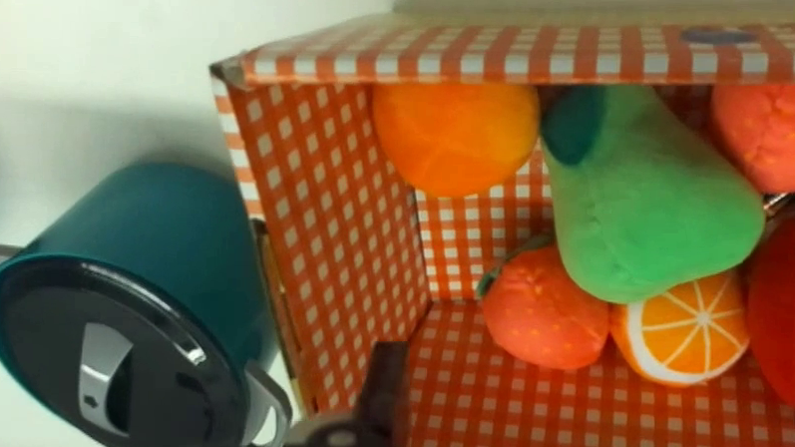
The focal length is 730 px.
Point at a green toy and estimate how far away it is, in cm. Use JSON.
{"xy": [659, 211], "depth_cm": 22.5}
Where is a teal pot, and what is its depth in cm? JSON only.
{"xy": [119, 312], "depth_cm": 26.6}
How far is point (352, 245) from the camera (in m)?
0.26
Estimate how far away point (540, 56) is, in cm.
17.3
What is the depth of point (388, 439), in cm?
12.5
